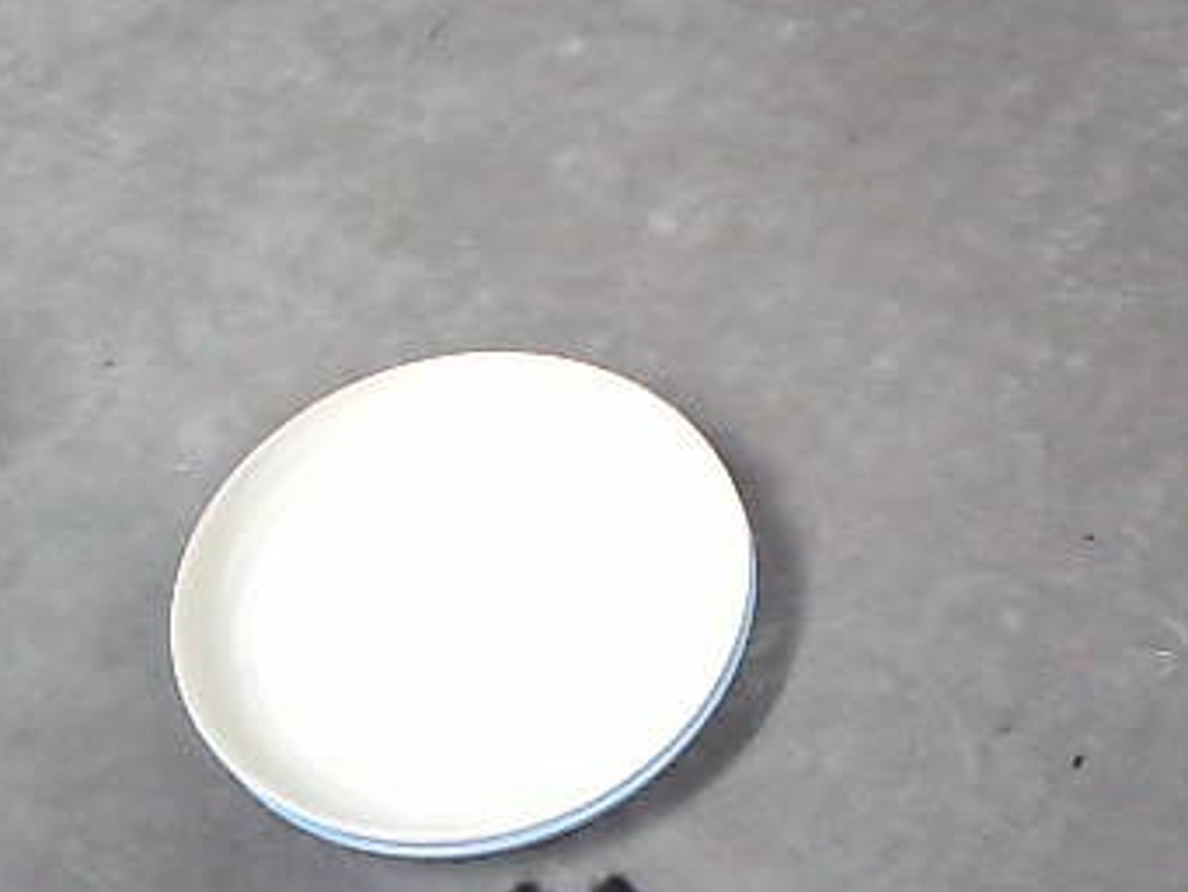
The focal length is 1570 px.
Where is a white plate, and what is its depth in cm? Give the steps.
Position in the image: (461, 597)
Opposite edges: (204, 734), (725, 474)
Apparent size = sqrt((725 - 204)^2 + (734 - 474)^2) = 582 px
Real size ≈ 20.0 cm
Depth = focal length * real size / apparent size = 1570 * 20.0 / 582 = 54.0 cm
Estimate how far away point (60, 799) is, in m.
0.56
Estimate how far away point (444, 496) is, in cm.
58.6
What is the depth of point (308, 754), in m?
0.53
